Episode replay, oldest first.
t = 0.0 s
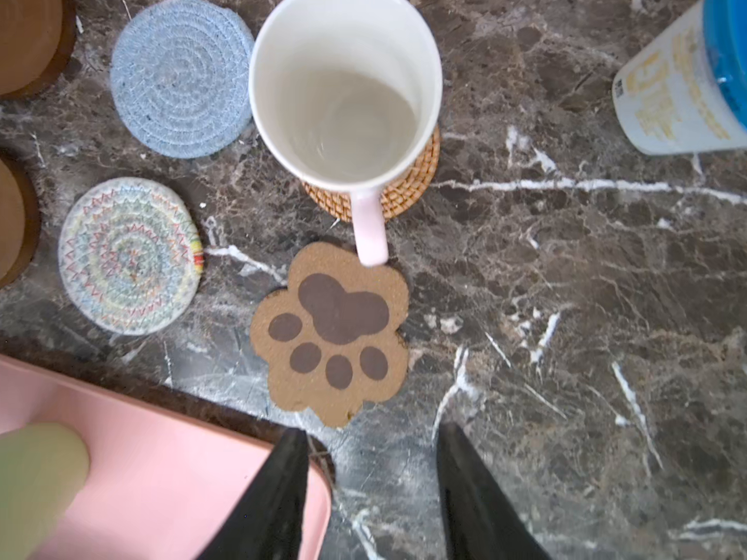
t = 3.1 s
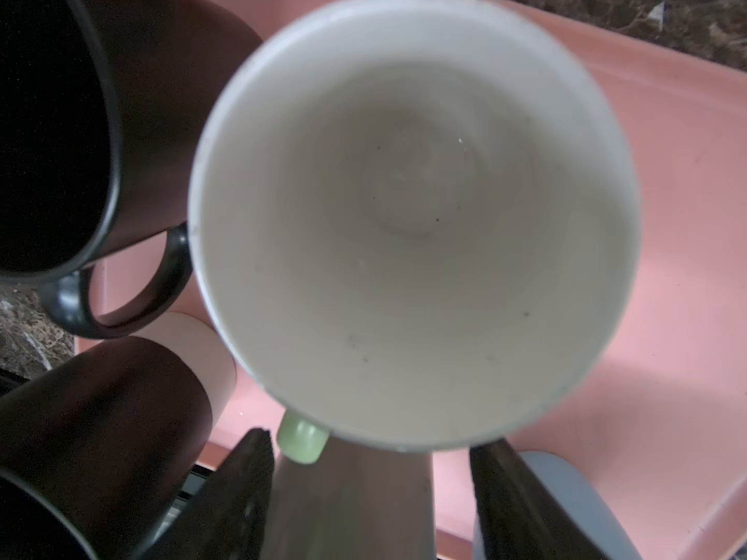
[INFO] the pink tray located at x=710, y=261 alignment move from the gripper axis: right: 15 cm, up: 1 cm
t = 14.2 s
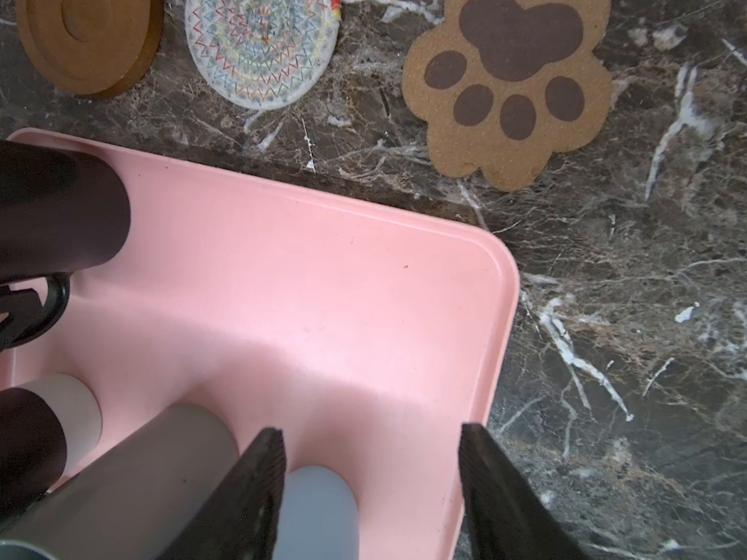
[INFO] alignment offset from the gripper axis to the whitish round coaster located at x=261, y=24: left: 7 cm, up: 11 cm
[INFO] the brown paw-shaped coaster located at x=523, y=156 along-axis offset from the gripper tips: 14 cm
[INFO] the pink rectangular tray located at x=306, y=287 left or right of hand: left
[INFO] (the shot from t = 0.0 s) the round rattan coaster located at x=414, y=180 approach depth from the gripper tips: 18 cm
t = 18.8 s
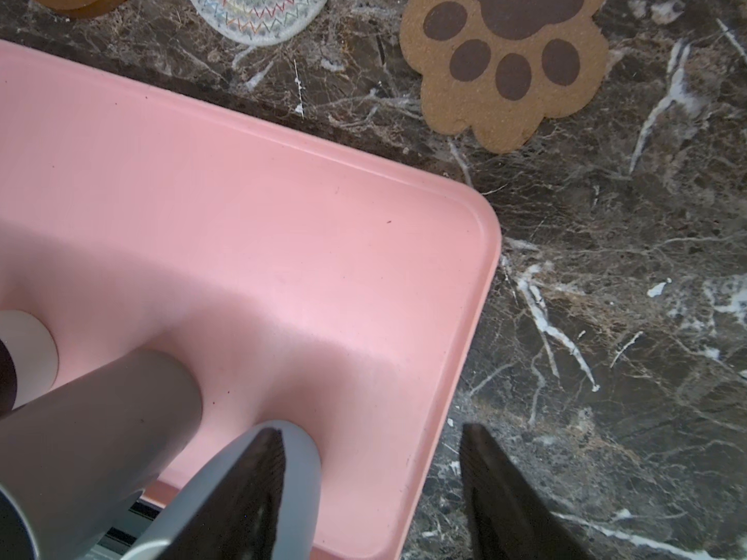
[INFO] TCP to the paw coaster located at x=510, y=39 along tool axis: 17 cm
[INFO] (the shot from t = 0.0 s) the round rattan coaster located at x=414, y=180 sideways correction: right: 3 cm
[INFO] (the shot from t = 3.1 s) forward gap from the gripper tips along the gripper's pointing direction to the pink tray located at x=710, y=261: 7 cm
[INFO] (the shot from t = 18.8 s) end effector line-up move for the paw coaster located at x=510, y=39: right: 8 cm, up: 10 cm
